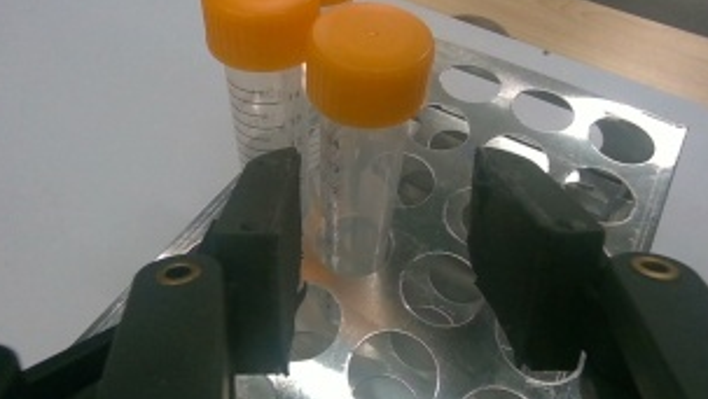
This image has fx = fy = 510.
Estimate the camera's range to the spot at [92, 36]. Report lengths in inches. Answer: 11.4
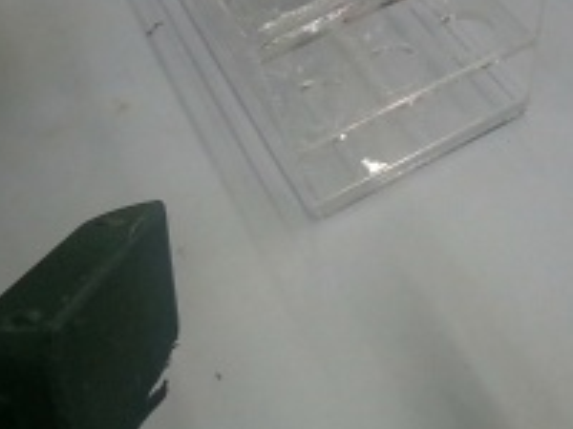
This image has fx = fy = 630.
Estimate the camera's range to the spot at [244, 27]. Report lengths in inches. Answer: 5.9
